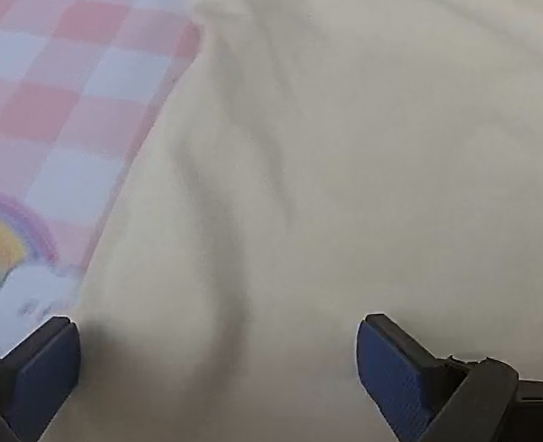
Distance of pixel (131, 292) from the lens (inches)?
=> 6.7 inches
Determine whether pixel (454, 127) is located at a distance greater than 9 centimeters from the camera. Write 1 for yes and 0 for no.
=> 1
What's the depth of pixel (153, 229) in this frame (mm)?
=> 181 millimeters
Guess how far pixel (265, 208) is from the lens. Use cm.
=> 19.1 centimeters
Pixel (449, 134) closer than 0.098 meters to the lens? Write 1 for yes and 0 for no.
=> 0
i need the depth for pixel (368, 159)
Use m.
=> 0.207 meters
